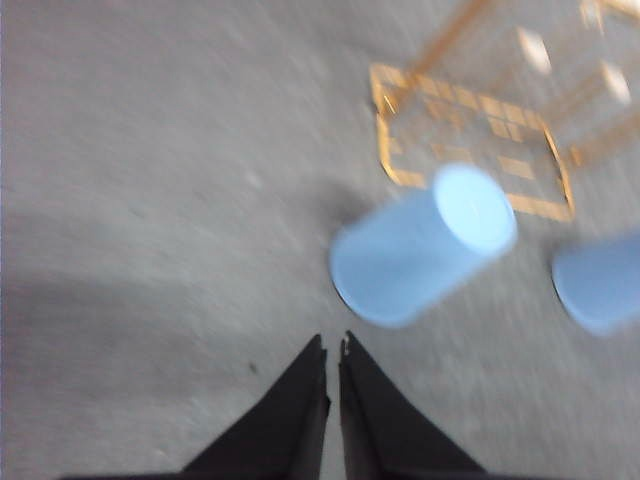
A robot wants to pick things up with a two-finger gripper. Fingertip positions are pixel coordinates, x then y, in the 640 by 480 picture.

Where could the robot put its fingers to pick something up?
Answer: [[399, 182], [483, 286]]

